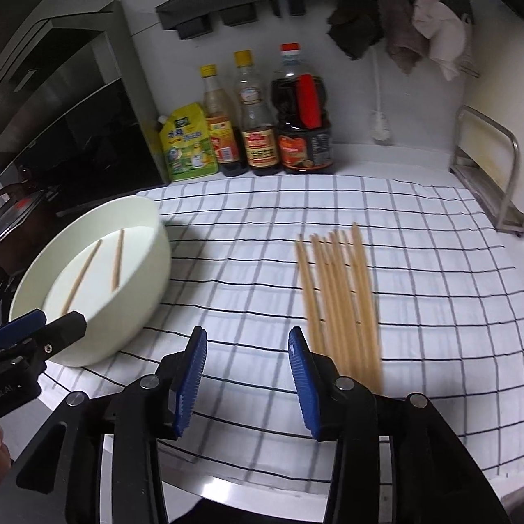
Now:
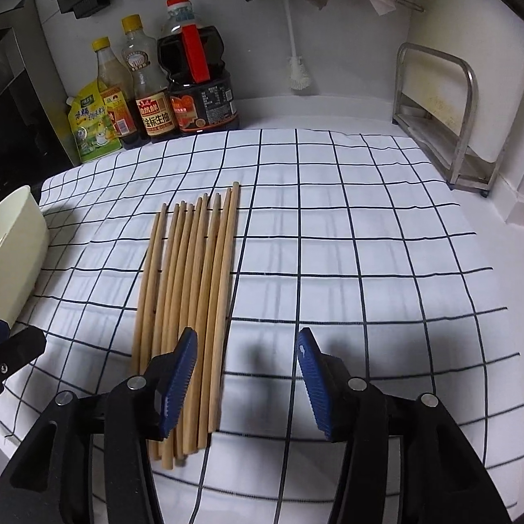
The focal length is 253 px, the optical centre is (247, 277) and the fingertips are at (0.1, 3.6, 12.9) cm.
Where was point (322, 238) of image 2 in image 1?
[423, 271]
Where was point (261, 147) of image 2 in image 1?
[366, 193]
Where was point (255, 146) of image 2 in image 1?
[360, 191]
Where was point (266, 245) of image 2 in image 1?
[390, 275]
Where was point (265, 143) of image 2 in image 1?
[368, 190]
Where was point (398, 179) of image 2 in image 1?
[464, 226]
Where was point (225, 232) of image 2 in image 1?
[361, 262]
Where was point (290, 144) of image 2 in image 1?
[387, 193]
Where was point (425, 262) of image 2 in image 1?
[485, 287]
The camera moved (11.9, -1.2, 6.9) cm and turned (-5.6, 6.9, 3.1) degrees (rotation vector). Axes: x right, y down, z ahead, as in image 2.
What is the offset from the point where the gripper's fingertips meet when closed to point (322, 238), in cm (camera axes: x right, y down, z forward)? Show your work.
In image 1: (423, 271)
Lens distortion: too large to triangulate
Depth by eye: about 20.7 cm
Right of the camera: about 6.4 cm
Down from the camera: about -3.3 cm
From the fingertips = (right, down, depth) - fingertips = (6.4, -3.3, 20.7) - (0.1, 3.6, 12.9) = (6.3, -6.9, 7.8) cm
Between the fingers? no
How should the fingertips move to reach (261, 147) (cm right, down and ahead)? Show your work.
In image 1: (366, 193)
Lens distortion: too large to triangulate
Depth by eye: about 29.4 cm
Right of the camera: about 1.9 cm
Down from the camera: about -16.7 cm
From the fingertips = (right, down, depth) - fingertips = (1.9, -16.7, 29.4) - (0.1, 3.6, 12.9) = (1.8, -20.3, 16.5) cm
Between the fingers? no
